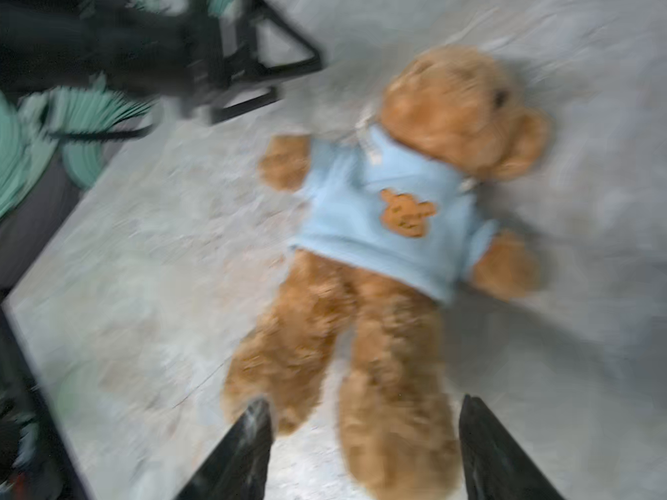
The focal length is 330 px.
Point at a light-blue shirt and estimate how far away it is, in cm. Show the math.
Pixel: (384, 220)
Edges: (307, 174), (489, 244)
Size in pixels = √((489 - 307)² + (244 - 174)²) = 195 px
True size ≈ 14.0 cm
Depth = focal length · true size / size in pixels = 330 · 14.0 / 195 = 23.7 cm
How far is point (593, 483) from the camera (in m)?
0.199
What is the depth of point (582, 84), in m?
0.304
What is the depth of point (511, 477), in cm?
6.5
